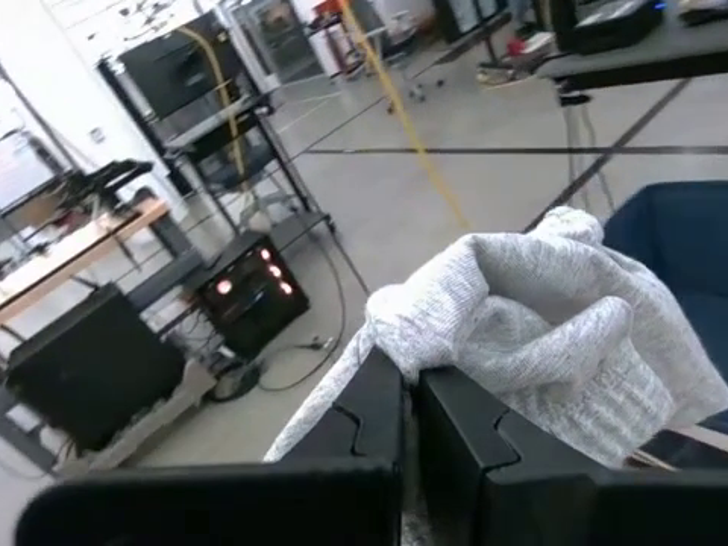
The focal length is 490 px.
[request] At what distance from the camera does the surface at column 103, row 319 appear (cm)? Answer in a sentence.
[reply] Measured from the camera, the surface at column 103, row 319 is 207.8 centimeters away.
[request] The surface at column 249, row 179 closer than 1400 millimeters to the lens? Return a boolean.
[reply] False
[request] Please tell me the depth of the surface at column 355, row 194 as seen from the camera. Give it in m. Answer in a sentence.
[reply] The depth of the surface at column 355, row 194 is 3.815 meters.
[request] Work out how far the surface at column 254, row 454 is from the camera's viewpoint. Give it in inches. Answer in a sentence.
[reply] The distance from the camera to the surface at column 254, row 454 is 74.5 inches.
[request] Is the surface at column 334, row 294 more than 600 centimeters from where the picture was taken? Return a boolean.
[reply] False
